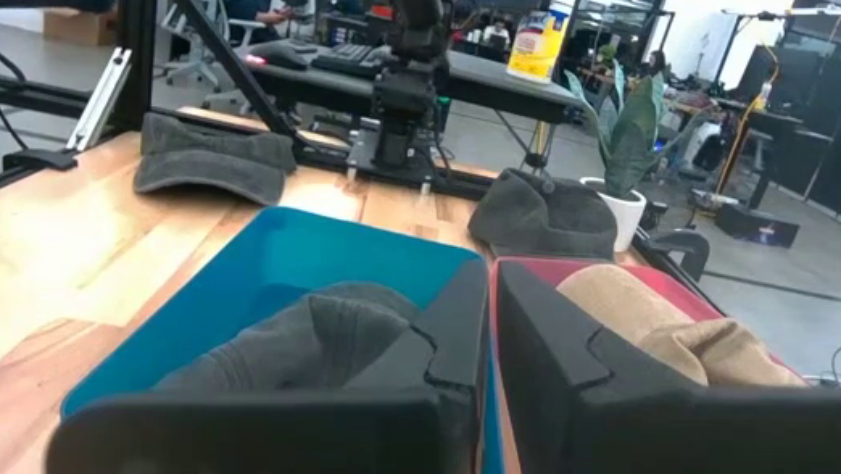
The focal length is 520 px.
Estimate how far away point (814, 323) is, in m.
2.792
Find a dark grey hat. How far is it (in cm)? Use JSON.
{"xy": [236, 163], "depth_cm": 58.0}
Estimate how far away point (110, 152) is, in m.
0.618
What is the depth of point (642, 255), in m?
0.716
